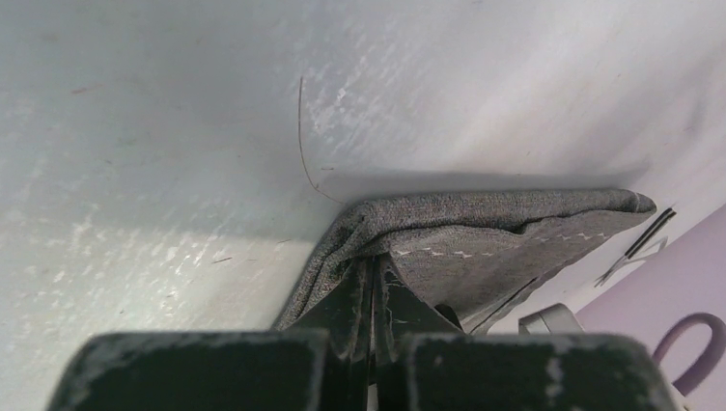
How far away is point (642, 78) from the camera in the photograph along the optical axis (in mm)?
158

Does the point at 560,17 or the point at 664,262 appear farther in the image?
the point at 664,262

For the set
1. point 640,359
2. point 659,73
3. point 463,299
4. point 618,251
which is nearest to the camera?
point 640,359

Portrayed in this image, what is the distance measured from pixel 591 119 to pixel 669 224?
478mm

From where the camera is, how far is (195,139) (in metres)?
0.082

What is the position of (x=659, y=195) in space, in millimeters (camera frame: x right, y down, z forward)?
(260, -9, 350)

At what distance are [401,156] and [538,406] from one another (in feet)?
0.310

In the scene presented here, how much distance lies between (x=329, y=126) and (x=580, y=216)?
6.54 inches

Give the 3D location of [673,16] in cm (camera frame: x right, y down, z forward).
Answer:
(10.4, -6.3, 13.4)

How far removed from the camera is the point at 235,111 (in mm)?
81

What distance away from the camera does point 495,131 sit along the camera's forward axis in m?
0.135

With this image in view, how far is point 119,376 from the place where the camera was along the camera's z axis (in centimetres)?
3.2

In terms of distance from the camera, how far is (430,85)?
0.337ft

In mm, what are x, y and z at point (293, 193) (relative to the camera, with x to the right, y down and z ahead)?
(-18, -3, 109)

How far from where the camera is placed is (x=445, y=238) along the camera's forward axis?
156 mm

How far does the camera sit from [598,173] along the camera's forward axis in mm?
220

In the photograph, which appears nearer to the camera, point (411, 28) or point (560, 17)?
point (411, 28)

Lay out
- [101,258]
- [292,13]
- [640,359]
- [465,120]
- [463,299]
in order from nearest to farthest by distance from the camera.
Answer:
[640,359], [292,13], [101,258], [465,120], [463,299]

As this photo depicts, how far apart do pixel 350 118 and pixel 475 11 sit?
37 mm

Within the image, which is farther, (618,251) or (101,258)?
(618,251)

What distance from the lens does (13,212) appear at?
0.075m

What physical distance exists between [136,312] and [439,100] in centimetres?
10.0
